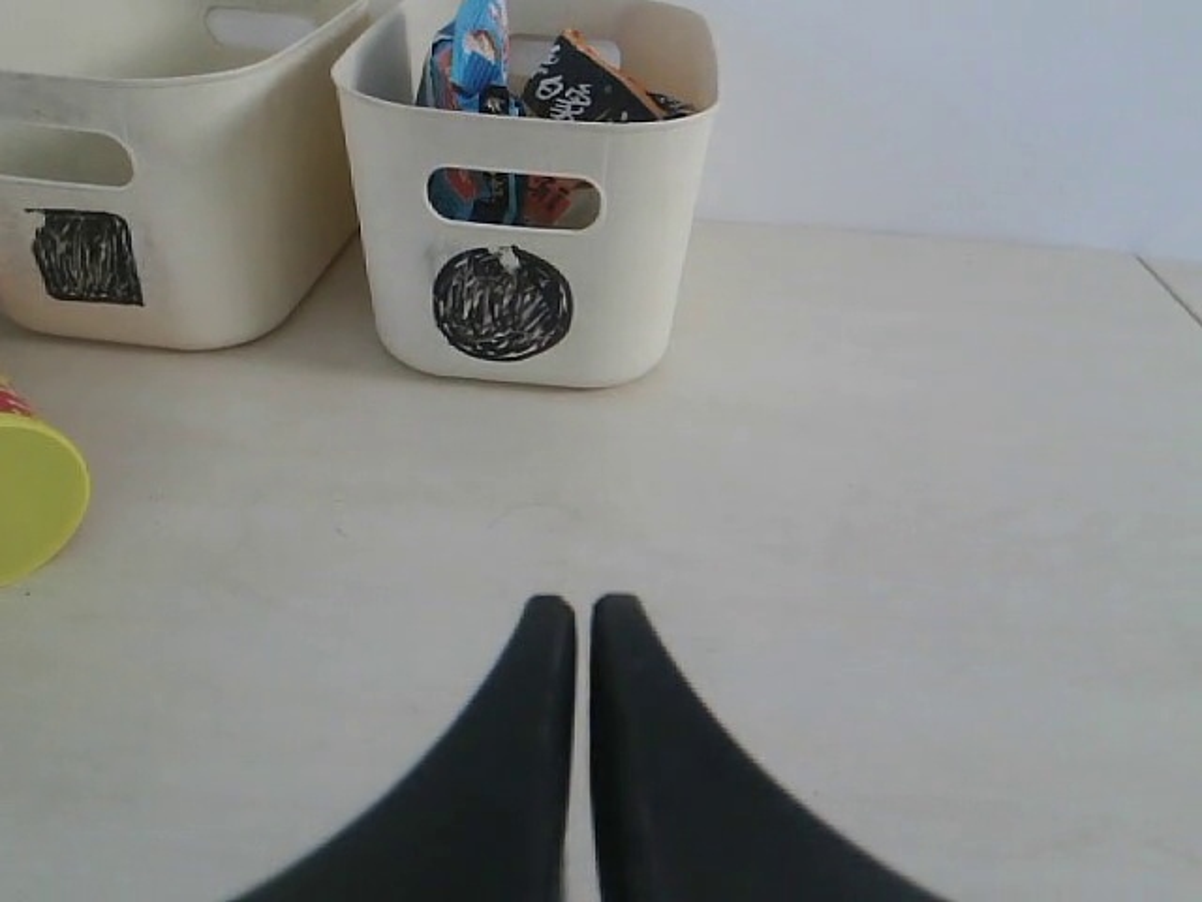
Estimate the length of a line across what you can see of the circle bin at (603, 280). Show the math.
Real span: about 15.7 cm
Opposite edges: (355, 193), (697, 193)
Apparent span = 697 - 355 = 342 px
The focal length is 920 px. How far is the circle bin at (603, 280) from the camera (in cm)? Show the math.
Distance = focal length * real span / apparent span = 920 * 15.7 / 342 = 42.2 cm
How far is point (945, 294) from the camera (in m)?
0.59
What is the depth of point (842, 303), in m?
0.57
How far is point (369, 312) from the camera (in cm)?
52.9
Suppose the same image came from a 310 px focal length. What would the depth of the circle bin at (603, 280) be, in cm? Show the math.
Distance = focal length * real span / apparent span = 310 * 15.7 / 342 = 14.2 cm
